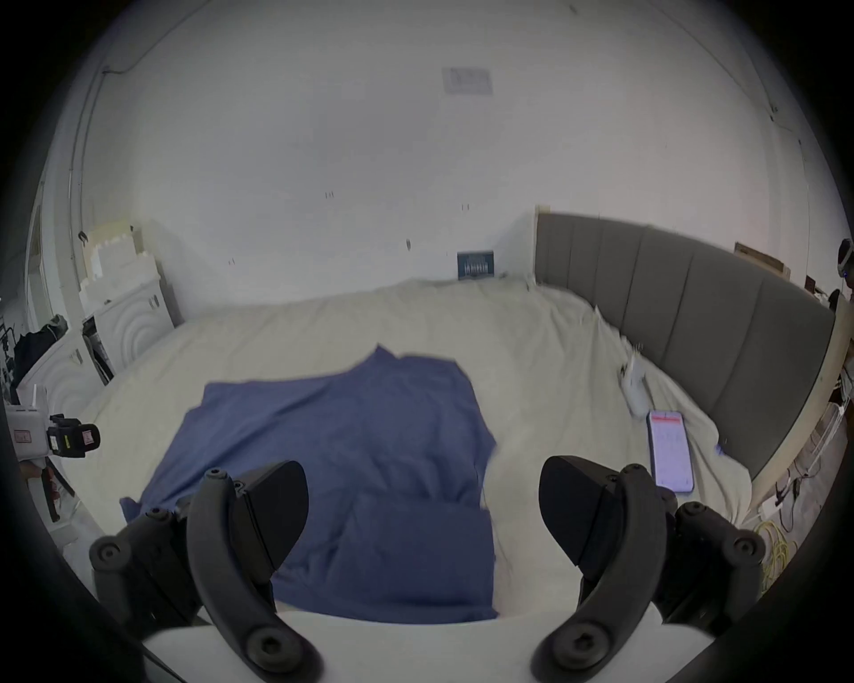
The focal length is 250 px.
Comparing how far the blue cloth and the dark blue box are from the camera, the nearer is the blue cloth.
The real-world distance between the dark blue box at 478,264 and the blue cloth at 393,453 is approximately 1.01 metres.
